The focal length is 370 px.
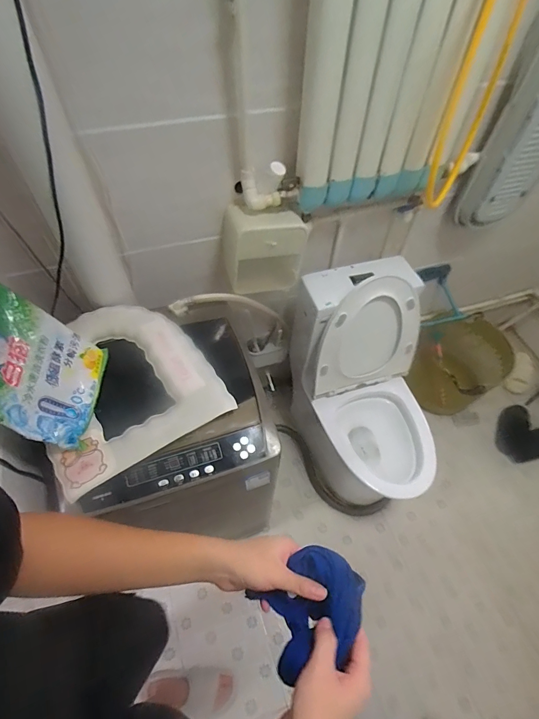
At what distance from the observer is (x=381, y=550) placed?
1.384 metres

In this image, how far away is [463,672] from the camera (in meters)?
1.138

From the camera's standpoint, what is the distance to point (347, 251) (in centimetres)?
127.0

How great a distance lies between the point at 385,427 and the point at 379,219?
0.704 metres

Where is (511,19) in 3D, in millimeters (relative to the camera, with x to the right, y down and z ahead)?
(512, -710, 870)

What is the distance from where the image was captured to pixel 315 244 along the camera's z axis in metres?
1.226

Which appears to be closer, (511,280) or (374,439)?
(374,439)

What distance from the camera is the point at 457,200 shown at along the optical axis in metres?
1.233

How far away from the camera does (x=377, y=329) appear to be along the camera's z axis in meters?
1.190

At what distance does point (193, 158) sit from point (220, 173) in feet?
0.254

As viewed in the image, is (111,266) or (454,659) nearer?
(111,266)

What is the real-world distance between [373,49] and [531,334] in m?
1.572

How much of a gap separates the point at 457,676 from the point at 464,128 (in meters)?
1.633

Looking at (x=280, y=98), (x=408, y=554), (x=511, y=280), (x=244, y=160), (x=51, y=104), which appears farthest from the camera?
(x=511, y=280)

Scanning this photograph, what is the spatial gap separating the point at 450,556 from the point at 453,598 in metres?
0.149

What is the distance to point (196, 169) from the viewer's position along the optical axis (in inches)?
37.72

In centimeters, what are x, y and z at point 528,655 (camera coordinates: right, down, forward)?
(88.1, 101.5, 117.2)

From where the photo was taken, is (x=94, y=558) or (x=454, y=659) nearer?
(x=94, y=558)

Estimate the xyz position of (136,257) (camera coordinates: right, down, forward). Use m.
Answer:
(-0.367, -0.268, 1.046)

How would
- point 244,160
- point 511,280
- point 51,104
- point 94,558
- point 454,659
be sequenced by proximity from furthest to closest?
1. point 511,280
2. point 454,659
3. point 244,160
4. point 51,104
5. point 94,558

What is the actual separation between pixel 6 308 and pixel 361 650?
30.02 inches

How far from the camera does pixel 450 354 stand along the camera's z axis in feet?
5.645

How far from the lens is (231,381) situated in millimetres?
1217
